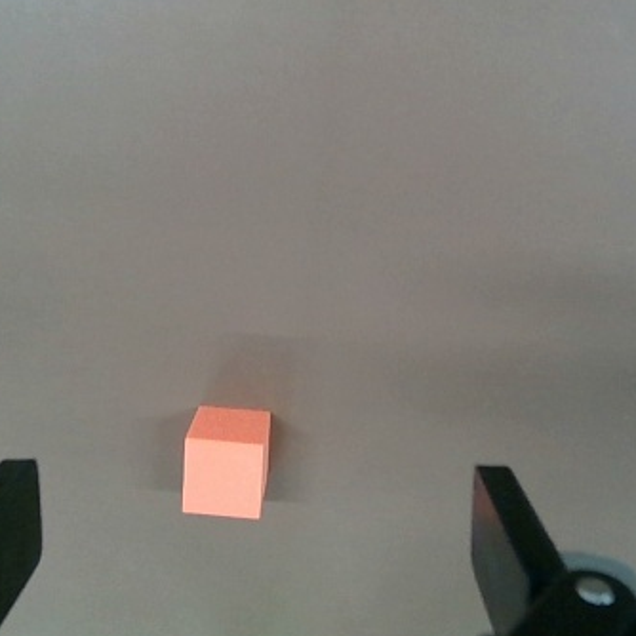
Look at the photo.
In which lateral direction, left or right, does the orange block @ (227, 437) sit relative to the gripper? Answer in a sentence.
Compared with the jaws, the orange block @ (227, 437) is off to the left.
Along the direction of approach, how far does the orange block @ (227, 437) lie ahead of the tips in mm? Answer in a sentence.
Only counting the approach direction, the orange block @ (227, 437) is forward of the fingertip plane by 391 mm.
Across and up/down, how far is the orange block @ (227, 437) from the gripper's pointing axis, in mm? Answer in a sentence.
Move the gripper 50 mm to the left and 162 mm down.
